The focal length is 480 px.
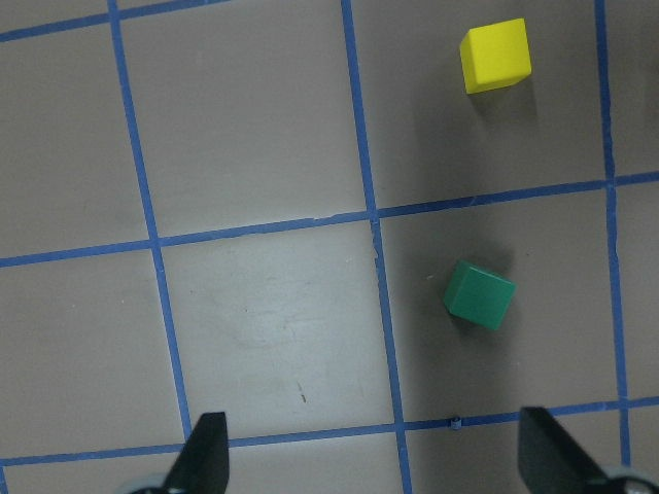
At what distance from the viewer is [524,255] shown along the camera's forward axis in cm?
49.7

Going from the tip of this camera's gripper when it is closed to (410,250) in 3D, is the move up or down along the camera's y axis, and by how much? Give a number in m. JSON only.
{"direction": "up", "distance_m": 0.056}

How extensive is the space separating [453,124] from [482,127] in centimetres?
2.9

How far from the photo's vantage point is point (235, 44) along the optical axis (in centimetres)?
48.7

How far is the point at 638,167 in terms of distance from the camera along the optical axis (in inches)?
18.83

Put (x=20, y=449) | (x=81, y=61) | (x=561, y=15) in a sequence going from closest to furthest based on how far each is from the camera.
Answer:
(x=561, y=15) < (x=81, y=61) < (x=20, y=449)

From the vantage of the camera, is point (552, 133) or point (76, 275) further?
point (76, 275)

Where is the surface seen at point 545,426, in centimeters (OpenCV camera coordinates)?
(5.8, 4.8, 13.0)

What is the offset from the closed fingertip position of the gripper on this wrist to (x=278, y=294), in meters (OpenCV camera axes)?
(-0.071, -0.008, 0.359)

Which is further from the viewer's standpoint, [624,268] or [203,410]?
[203,410]

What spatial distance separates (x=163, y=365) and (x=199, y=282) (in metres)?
0.106

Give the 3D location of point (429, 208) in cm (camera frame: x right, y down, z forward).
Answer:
(10.1, -4.2, 49.6)

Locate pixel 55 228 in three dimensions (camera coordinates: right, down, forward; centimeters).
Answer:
(-30.5, -2.2, 52.5)

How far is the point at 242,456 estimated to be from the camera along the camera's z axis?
1.794 feet

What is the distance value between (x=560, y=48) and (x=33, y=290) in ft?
2.017

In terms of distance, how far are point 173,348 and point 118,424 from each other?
11.6cm

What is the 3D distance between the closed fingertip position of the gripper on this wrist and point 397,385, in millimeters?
380

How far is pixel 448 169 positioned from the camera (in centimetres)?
49.0

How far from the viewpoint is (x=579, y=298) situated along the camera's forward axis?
49.9cm

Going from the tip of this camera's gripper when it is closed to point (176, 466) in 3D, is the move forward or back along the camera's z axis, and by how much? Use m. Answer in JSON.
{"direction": "back", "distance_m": 0.046}

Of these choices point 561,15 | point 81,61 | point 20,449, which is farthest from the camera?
point 20,449

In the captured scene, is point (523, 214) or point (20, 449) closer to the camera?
point (523, 214)

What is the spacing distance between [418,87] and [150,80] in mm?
277

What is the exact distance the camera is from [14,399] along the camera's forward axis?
1.819 feet

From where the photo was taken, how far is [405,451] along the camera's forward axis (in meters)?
0.533

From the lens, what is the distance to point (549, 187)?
486 mm

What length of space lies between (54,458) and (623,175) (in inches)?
27.76
